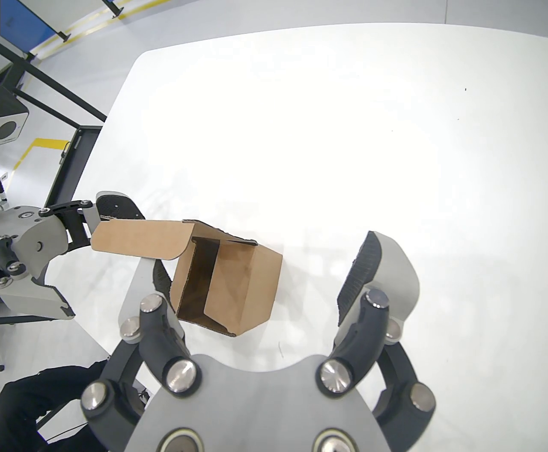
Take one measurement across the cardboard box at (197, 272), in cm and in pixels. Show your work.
Actual size ≈ 17.4 cm
Opposite edges: (92, 235), (273, 300)
Size in the image = √((273 - 92)² + (300 - 235)²) = 192 px
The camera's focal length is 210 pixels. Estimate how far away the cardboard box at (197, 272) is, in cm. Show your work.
Distance = focal length · actual size / size in the image = 210 · 17.4 / 192 = 19.0 cm
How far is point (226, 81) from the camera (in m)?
0.338
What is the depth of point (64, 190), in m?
0.786
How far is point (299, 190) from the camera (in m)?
0.262
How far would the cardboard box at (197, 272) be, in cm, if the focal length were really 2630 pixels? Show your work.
Distance = focal length · actual size / size in the image = 2630 · 17.4 / 192 = 238.3 cm
